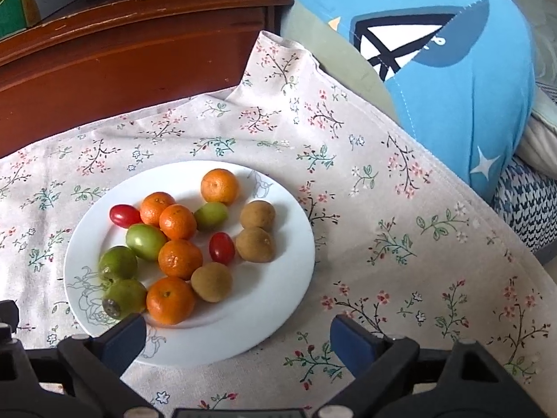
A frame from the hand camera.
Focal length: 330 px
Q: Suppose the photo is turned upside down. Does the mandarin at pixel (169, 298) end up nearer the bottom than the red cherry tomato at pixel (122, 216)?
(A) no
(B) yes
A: (A) no
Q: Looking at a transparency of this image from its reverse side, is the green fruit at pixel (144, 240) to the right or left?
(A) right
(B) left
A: (A) right
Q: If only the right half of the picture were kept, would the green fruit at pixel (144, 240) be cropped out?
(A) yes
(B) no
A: (A) yes
